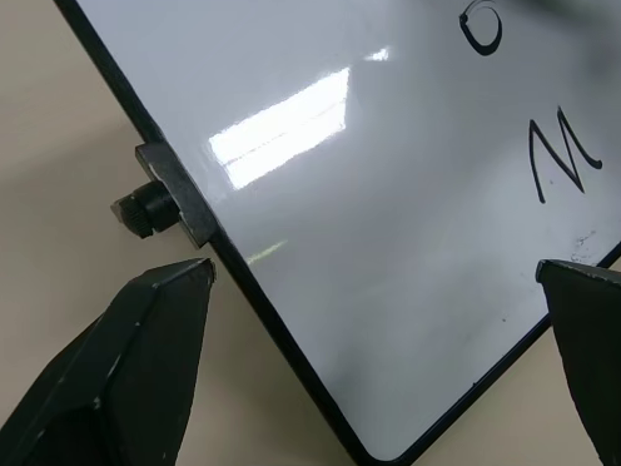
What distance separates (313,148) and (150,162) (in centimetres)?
4.2

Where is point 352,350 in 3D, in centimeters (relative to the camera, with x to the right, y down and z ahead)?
(1.1, 3.1, 12.9)

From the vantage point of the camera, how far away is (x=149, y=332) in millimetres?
73

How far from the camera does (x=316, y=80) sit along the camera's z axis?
13.7 cm

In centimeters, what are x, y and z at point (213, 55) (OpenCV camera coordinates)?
(-2.5, -4.6, 12.8)

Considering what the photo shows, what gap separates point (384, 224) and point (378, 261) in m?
0.010

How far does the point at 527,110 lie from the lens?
0.160 m

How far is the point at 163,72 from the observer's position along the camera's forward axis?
0.123 m

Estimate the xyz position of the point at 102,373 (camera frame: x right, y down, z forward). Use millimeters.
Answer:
(-26, 18, 64)

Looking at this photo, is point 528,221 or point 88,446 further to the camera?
point 528,221

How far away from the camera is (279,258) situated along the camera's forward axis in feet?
0.416

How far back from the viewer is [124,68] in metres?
0.121

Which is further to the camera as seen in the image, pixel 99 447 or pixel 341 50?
pixel 341 50

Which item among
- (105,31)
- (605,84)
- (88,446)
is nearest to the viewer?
(88,446)

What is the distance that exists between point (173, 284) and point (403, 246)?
0.241 ft

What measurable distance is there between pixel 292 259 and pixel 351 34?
0.224ft

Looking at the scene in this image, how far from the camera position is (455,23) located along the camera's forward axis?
155 millimetres

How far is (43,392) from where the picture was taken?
0.062m

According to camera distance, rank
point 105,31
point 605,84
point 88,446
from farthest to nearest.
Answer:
point 605,84
point 105,31
point 88,446

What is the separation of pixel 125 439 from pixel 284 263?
0.067m

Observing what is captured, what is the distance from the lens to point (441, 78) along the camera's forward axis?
0.150 metres

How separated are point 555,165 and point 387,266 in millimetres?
73

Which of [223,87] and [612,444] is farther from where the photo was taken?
[223,87]
